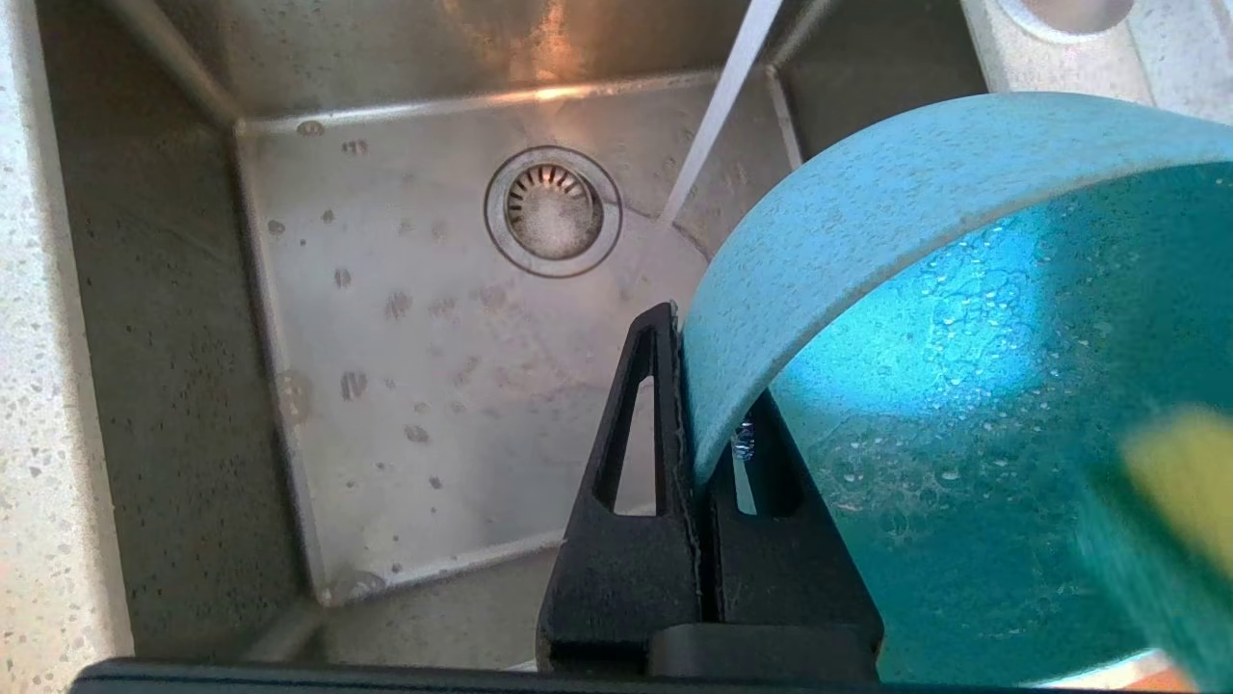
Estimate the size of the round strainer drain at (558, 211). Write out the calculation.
Real size ≈ 11.2 cm
Edges: (485, 211), (620, 211)
Apparent size = 620 - 485 = 135 px
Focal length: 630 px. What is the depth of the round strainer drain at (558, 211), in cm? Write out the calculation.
Distance from the camera = focal length · real size / apparent size = 630 · 11.2 / 135 = 52.3 cm
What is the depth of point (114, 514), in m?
0.258
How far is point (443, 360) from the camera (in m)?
0.486
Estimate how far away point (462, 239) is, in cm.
50.1
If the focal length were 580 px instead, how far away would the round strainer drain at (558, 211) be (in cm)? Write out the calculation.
Distance from the camera = focal length · real size / apparent size = 580 · 11.2 / 135 = 48.1 cm
